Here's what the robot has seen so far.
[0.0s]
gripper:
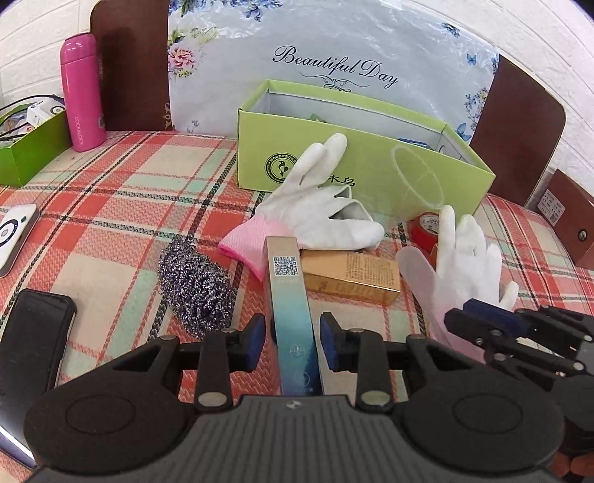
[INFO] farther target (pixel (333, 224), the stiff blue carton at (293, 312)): Pixel (333, 224)
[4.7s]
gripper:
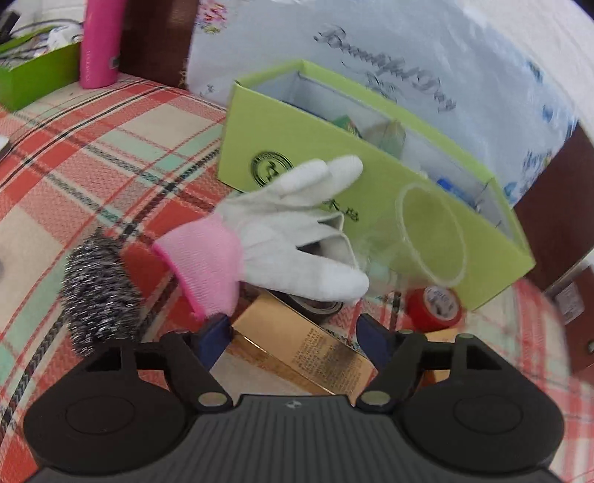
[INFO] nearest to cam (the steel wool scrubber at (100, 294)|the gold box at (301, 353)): The steel wool scrubber
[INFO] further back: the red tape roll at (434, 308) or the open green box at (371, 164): The red tape roll
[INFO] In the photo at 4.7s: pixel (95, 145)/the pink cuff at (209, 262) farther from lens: Pixel (95, 145)
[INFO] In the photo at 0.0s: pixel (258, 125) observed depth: 229 mm
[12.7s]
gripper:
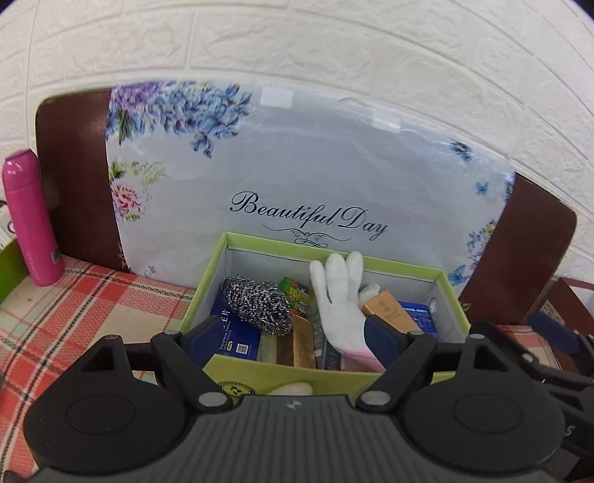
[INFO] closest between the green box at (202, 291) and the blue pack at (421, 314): The green box
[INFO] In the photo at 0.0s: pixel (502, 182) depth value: 397 mm
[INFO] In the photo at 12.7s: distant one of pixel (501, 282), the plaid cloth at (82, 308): Pixel (501, 282)
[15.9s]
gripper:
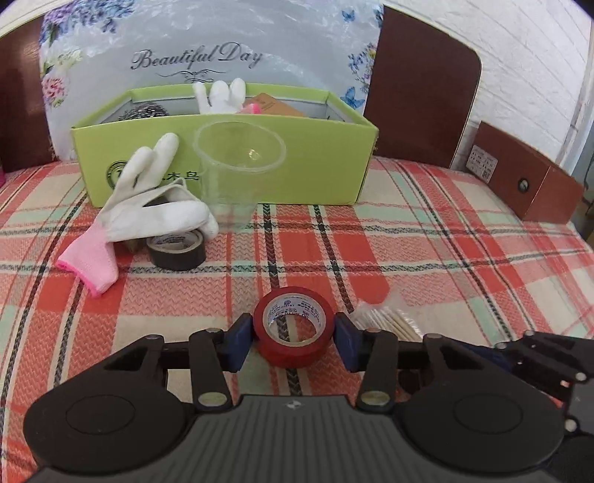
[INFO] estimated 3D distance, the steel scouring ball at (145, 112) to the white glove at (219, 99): 86 mm
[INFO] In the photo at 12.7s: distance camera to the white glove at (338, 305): 266 mm
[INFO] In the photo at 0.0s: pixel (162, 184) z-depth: 275 mm
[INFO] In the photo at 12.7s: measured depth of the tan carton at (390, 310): 258 mm
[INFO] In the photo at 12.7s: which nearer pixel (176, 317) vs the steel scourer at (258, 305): The steel scourer at (258, 305)
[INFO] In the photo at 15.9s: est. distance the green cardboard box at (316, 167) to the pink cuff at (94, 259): 200 mm
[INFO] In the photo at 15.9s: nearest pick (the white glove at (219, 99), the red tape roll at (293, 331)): The red tape roll
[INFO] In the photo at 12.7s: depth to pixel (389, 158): 252 mm
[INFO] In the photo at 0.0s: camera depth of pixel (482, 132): 341 mm
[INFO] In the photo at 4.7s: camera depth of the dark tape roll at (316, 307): 167 mm
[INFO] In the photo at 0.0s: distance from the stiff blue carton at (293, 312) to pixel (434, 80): 378 mm
